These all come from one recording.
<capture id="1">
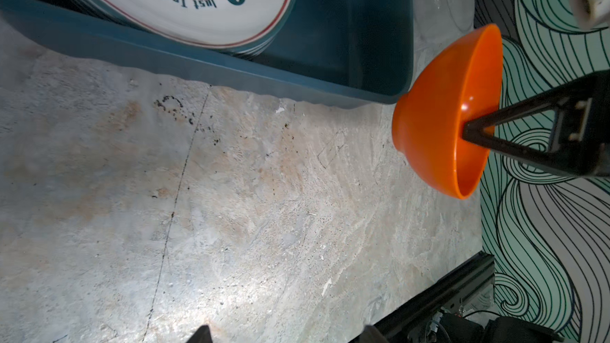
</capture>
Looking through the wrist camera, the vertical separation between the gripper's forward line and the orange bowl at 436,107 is 3 in up.
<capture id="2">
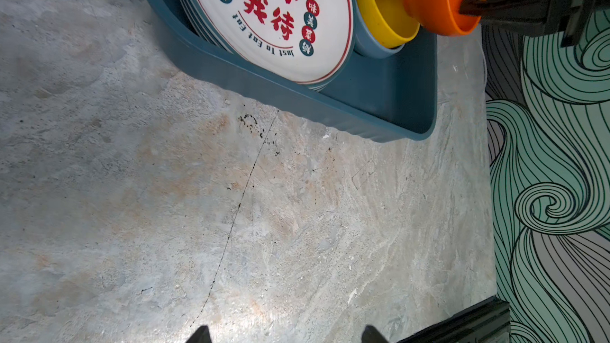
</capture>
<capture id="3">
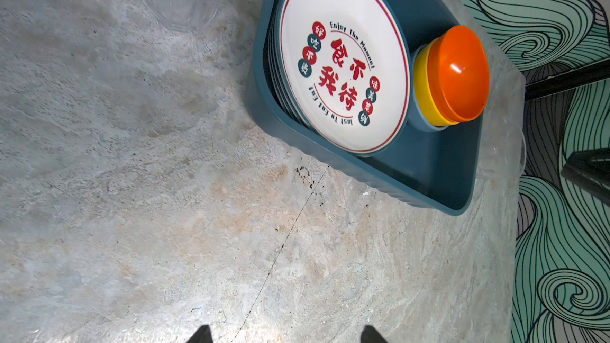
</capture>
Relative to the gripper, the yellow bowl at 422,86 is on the right.
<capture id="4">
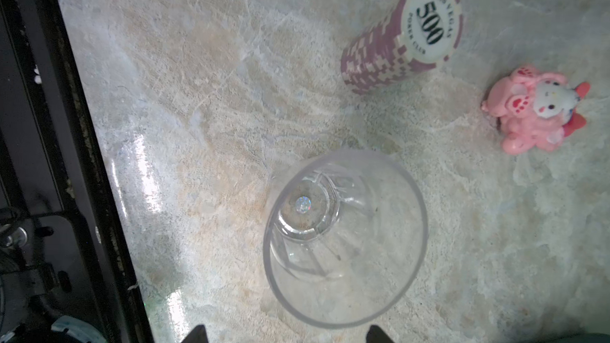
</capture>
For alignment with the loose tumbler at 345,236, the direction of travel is right.
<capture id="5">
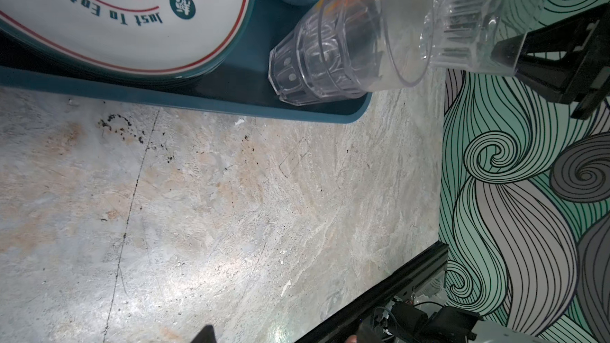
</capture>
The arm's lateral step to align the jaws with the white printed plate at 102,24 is 5 in left.
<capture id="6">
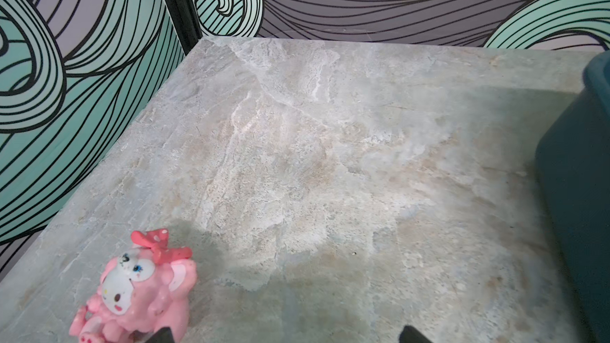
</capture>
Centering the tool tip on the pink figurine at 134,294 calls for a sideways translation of 3 in left.
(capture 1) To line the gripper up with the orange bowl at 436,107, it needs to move 4 in right.
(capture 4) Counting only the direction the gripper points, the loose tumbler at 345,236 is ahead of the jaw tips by 4 in.
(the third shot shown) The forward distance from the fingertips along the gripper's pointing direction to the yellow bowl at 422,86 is 11 in.
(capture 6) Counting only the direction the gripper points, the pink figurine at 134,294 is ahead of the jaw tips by 1 in.
